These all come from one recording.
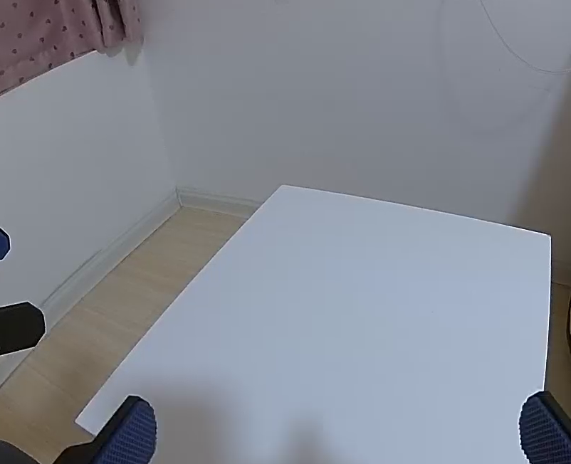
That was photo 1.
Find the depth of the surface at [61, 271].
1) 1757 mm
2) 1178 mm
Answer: 2
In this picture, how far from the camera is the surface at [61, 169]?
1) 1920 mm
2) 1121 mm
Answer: 2
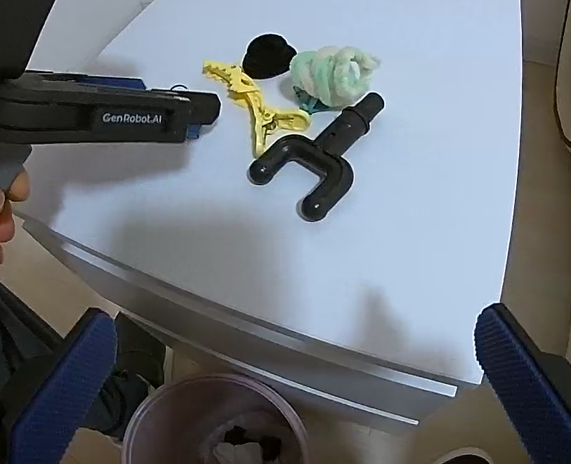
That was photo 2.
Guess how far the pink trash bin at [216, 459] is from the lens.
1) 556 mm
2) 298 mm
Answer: 1
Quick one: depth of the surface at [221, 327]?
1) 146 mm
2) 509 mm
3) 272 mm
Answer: 3
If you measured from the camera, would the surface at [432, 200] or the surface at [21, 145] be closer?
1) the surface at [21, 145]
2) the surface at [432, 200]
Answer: 1
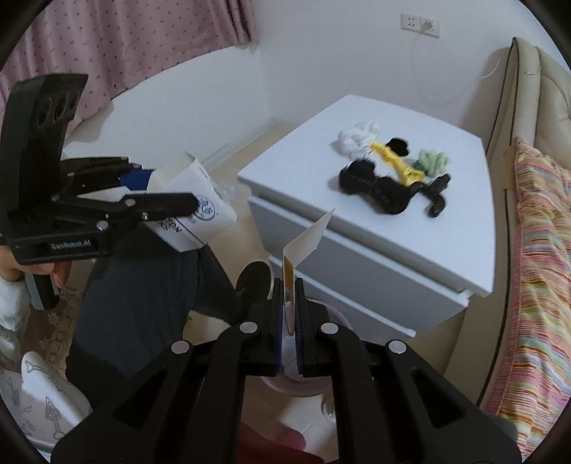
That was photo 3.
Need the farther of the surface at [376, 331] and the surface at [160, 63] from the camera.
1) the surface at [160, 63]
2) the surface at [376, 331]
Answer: 1
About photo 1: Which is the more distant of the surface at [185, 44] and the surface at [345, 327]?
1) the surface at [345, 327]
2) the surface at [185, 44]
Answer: 2
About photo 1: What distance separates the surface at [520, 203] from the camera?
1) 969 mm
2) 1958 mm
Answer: 1
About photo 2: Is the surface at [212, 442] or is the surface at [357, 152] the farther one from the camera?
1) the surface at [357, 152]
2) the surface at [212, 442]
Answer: 2
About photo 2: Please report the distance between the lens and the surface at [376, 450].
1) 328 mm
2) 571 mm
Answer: 2
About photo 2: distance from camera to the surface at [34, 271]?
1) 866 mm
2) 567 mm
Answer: 1
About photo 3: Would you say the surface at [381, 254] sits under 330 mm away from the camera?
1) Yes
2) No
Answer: 1
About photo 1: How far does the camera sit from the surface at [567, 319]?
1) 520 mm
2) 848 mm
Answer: 2
